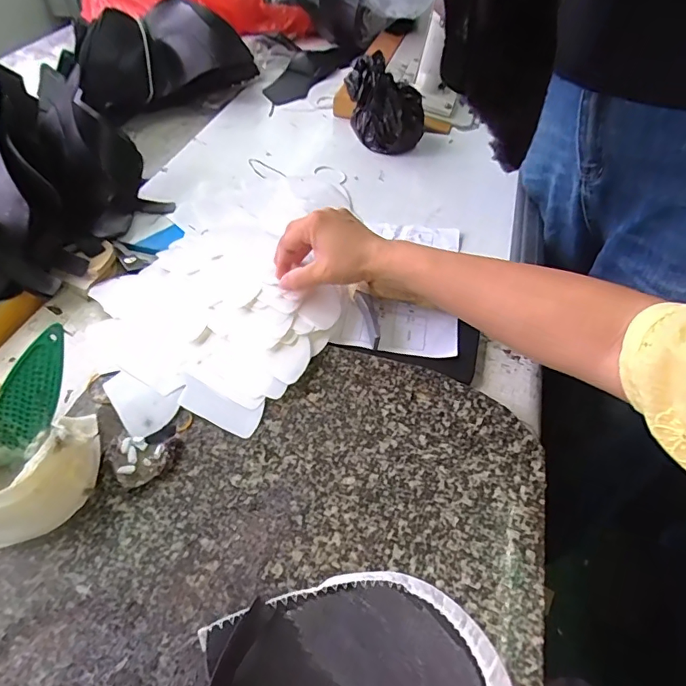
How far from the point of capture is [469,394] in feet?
1.398

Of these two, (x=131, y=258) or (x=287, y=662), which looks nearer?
(x=287, y=662)

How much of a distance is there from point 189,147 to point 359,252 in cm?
44.2

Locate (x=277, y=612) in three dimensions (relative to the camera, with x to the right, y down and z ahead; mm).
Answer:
(-40, 165, 296)

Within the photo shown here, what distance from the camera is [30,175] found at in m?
0.489

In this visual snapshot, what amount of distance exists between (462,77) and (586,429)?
47.7 centimetres

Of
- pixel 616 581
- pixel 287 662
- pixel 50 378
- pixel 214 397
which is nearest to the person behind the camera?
pixel 287 662

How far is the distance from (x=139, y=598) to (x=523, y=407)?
0.342 metres

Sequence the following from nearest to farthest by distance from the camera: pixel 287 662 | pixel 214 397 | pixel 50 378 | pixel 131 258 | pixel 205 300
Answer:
pixel 287 662
pixel 50 378
pixel 214 397
pixel 205 300
pixel 131 258

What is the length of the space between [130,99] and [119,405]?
2.078ft

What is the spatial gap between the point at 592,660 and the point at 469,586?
93.8 centimetres

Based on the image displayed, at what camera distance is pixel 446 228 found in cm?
59.8

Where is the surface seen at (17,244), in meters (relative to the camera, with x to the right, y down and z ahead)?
(-0.327, -0.099, 0.485)

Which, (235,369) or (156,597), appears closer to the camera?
(156,597)

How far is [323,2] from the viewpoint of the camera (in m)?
1.005

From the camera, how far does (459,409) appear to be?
417 millimetres

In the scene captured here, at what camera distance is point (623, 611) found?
101.6 centimetres

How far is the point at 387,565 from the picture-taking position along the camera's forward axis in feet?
1.082

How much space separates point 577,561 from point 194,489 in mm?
1031

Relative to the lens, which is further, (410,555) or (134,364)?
(134,364)

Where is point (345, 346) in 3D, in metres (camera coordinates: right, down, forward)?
(0.002, 0.003, 0.468)

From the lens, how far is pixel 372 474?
37.3 cm

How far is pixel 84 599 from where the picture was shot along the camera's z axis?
1.014ft
